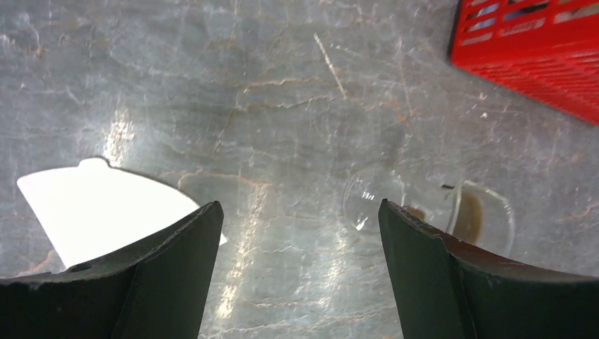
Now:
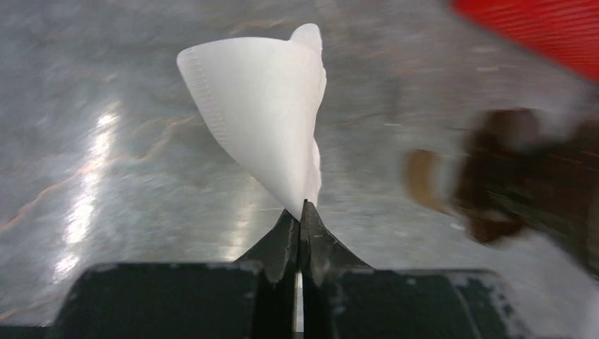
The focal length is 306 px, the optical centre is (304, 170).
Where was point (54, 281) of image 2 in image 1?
hidden
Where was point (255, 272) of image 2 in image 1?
on the gripper
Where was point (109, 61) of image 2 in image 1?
[126, 121]
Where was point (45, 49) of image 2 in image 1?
[71, 113]
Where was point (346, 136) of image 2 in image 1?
[345, 183]
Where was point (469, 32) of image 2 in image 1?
[470, 80]
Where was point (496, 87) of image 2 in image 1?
[496, 132]
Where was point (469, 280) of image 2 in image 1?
on the gripper
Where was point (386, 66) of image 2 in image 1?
[386, 116]
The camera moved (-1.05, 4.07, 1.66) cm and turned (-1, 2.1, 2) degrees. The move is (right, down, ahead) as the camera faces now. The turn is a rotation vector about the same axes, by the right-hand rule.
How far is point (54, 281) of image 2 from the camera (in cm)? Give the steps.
In image 1: hidden, so can't triangulate
Depth ≈ 22.1 cm
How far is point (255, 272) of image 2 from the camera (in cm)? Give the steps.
In image 1: it moves with the camera, so can't triangulate
Depth ≈ 3.4 cm
